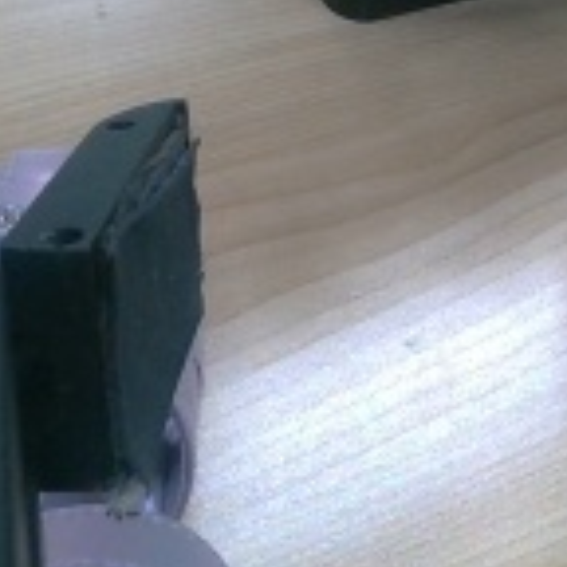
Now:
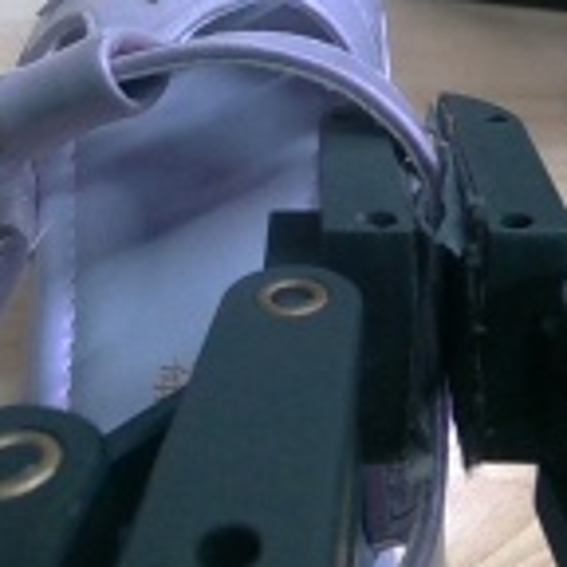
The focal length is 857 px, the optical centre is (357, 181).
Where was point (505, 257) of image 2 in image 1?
on the gripper
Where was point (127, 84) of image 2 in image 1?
out of view
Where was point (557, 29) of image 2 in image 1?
out of view
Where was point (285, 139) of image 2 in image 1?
hidden
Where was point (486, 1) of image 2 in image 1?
out of view
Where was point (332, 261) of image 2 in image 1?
on the gripper
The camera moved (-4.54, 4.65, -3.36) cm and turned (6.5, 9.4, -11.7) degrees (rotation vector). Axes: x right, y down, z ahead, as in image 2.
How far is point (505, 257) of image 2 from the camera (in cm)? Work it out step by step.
Match in image 1: it moves with the camera, so can't triangulate
Estimated depth ≈ 8.4 cm
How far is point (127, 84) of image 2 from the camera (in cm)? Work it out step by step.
Match in image 1: out of view, so can't triangulate
Estimated depth ≈ 10.1 cm
